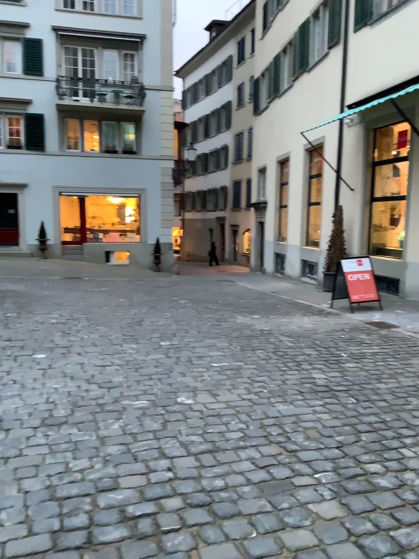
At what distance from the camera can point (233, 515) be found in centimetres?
210

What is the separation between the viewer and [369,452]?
277 centimetres

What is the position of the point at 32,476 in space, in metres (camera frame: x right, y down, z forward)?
(-0.88, 1.02, 2.33)

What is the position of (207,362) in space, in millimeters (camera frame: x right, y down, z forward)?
(-13, 869, 4527)

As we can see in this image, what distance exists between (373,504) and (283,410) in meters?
1.17

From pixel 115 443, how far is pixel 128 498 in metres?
0.58

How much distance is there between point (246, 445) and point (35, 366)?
2.20 metres

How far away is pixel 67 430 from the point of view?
2881mm

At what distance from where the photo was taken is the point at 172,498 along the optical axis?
2.20 metres

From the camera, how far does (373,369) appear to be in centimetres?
448

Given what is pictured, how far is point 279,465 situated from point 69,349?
2.81 metres

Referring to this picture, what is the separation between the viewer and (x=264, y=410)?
3365 mm

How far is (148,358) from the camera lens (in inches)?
180

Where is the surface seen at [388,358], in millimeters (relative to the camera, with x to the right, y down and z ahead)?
(1883, 887, 4859)

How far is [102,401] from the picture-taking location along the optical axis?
3381 millimetres

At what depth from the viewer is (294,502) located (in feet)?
7.27
